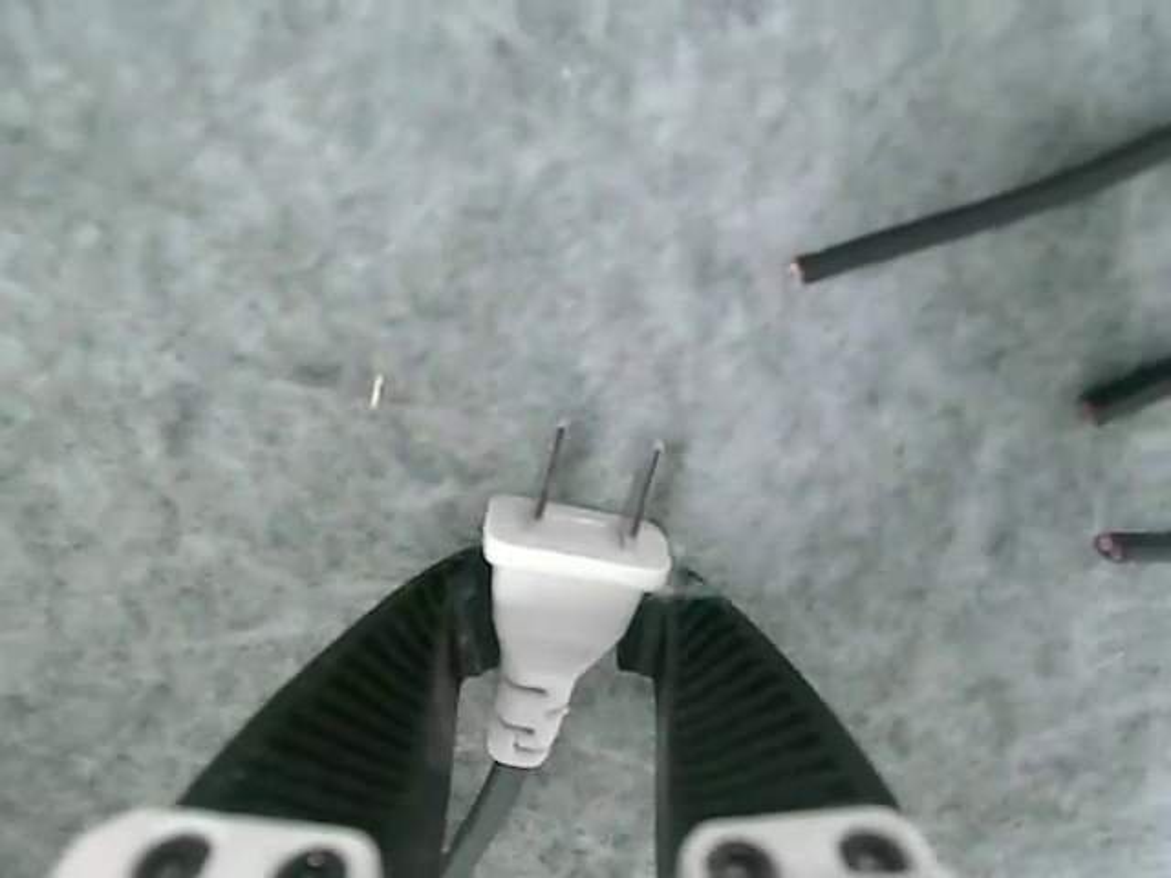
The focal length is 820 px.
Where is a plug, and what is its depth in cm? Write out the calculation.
Position in the image: (575, 567)
Edge pixels: (492, 597), (644, 593)
Size in the image = sqrt((644 - 492)^2 + (597 - 593)^2) = 152 px
Real size ≈ 2.1 cm
Distance = focal length * real size / size in the image = 820 * 2.1 / 152 = 11.3 cm
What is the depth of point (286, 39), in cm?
9.1
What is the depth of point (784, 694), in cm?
9.5
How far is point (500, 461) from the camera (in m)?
0.11
